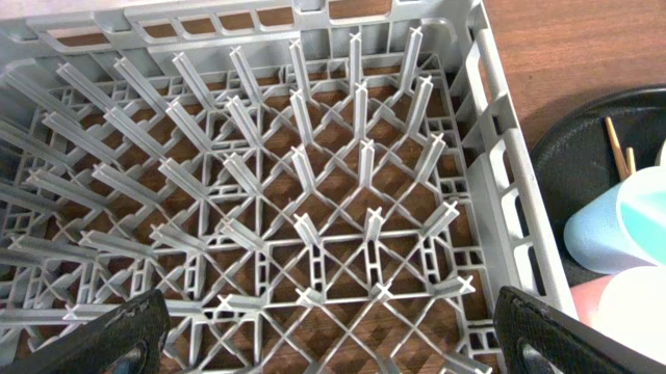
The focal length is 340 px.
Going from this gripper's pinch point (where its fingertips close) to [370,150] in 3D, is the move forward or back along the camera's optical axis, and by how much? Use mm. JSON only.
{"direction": "forward", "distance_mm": 169}

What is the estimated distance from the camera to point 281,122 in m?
0.361

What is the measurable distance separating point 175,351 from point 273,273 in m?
0.105

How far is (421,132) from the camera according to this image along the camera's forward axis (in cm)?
35.1

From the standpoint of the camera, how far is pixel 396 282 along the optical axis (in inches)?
11.73

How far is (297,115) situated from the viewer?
298 millimetres

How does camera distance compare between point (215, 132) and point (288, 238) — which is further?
point (215, 132)

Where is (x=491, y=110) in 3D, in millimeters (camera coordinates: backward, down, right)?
(-270, -62, 126)

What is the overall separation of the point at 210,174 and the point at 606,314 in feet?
1.122

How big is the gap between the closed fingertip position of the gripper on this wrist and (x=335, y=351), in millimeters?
215

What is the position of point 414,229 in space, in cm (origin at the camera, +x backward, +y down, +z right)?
(-31.2, 3.8, 7.4)

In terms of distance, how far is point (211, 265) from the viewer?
31.6 cm

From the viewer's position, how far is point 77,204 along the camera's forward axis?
0.345m

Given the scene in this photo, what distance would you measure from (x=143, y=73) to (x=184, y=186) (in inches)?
7.13

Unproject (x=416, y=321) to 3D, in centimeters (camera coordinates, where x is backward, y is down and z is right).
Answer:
(-28.4, 11.3, 7.0)

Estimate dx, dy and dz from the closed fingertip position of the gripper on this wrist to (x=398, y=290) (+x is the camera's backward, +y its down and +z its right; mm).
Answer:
(-200, 56, 57)

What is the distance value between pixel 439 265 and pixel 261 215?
0.172m

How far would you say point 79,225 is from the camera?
1.094 ft

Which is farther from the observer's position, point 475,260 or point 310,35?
point 310,35

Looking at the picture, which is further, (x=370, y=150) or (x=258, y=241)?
(x=258, y=241)

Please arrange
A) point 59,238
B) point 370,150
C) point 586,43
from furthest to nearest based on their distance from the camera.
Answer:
point 586,43, point 59,238, point 370,150

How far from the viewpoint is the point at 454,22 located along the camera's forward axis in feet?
1.077

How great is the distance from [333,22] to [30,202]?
0.344 meters

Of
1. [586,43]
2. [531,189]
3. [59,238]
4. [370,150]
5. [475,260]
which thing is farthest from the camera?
[586,43]

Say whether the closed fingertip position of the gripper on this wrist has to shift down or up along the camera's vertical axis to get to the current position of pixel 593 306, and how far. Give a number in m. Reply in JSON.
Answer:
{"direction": "down", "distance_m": 0.044}

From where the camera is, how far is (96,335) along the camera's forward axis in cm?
7.2

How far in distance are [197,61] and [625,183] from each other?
40.7 centimetres
